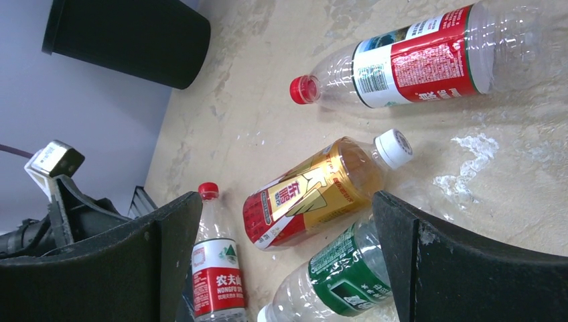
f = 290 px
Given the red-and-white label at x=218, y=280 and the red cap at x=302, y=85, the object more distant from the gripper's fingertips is the red-and-white label.
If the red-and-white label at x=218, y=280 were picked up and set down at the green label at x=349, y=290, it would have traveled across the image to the right.
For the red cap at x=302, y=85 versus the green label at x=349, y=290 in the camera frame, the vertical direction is up.
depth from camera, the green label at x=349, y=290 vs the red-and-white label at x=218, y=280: closer
